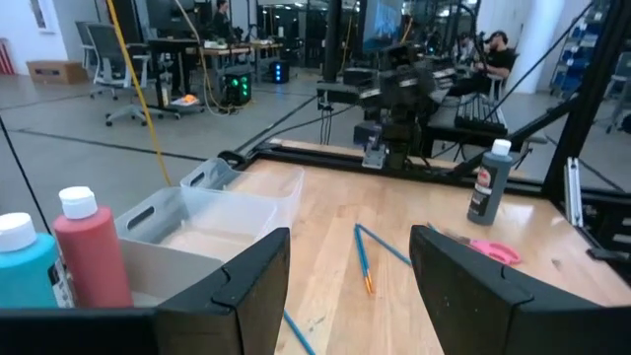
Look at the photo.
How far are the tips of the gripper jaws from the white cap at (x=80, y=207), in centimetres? It's 31.6 centimetres.
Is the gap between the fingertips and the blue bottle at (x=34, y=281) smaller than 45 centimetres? Yes.
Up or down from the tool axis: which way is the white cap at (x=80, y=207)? To aim directly at the white cap at (x=80, y=207), the end effector must shift, in its own frame, down.
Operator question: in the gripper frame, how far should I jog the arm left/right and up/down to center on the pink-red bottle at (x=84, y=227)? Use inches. To line the gripper up with the pink-red bottle at (x=84, y=227) in its own frame, it should move 9.5 inches to the left and 3.7 inches down.
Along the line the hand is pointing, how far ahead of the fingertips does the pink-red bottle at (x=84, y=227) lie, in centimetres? Roughly 17.9 centimetres ahead of the tips.
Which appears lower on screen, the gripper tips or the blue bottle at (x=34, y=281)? The blue bottle at (x=34, y=281) is lower in the picture.
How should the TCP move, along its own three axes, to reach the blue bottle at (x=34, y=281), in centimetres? In gripper coordinates, the offset from the fingertips to the blue bottle at (x=34, y=281) is 25.5 centimetres to the left, 11.9 centimetres down and 12.8 centimetres forward.
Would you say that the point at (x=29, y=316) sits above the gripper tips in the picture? No.
